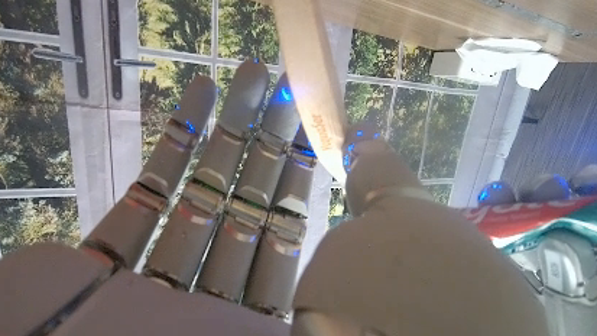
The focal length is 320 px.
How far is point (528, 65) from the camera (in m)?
0.565
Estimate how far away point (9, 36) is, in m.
0.412
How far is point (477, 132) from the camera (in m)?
0.787
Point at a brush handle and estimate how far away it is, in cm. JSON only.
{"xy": [310, 65], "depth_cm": 10.5}
